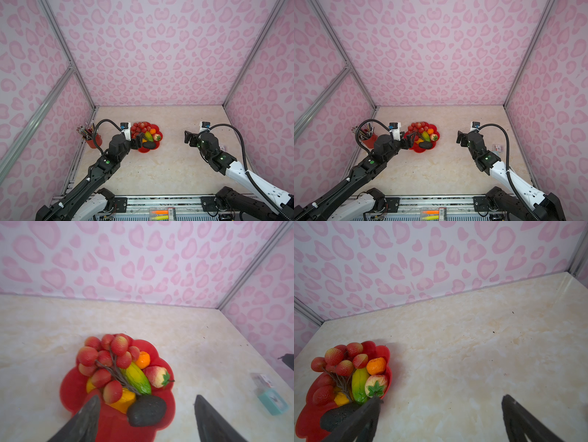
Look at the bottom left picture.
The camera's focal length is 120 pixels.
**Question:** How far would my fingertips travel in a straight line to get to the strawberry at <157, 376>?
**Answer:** Distance from the claw tips to the strawberry at <157, 376> is estimated at 216 mm.

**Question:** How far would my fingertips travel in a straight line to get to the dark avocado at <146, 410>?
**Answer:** Distance from the claw tips to the dark avocado at <146, 410> is estimated at 174 mm.

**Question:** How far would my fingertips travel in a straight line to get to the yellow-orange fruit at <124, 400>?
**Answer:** Distance from the claw tips to the yellow-orange fruit at <124, 400> is estimated at 195 mm.

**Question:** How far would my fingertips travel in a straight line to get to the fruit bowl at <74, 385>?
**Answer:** Distance from the claw tips to the fruit bowl at <74, 385> is estimated at 236 mm.

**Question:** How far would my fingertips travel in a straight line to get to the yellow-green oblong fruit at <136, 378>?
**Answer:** Distance from the claw tips to the yellow-green oblong fruit at <136, 378> is estimated at 211 mm.

